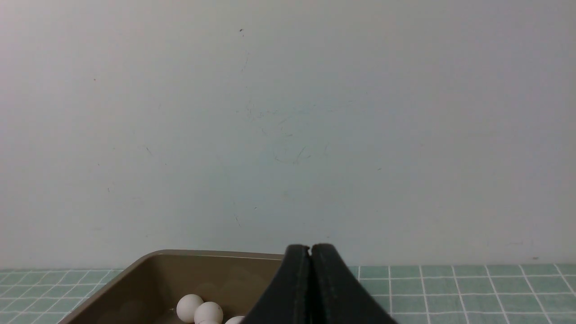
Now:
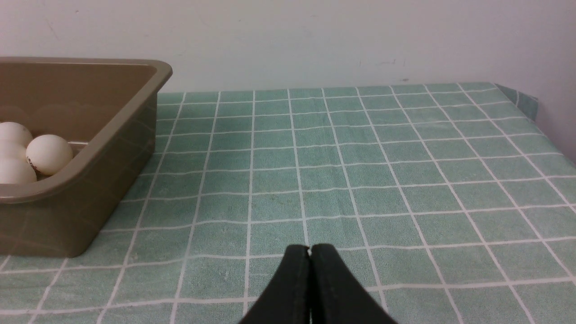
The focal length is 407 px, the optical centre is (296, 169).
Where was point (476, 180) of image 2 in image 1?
out of view
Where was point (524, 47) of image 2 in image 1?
out of view
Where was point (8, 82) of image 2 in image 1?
[210, 271]
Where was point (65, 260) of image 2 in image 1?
out of view
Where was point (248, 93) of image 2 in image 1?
[384, 269]
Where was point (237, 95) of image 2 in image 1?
[374, 271]
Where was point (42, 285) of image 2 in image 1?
out of view
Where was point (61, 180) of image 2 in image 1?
out of view
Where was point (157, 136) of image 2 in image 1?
hidden
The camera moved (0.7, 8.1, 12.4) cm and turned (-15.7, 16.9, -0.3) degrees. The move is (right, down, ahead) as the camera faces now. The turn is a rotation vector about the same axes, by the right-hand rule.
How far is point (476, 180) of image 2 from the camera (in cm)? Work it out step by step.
In image 1: out of view, so can't triangulate
Estimated depth: about 40.0 cm
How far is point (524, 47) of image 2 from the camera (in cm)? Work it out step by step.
In image 1: out of view, so can't triangulate
Estimated depth: about 56.6 cm
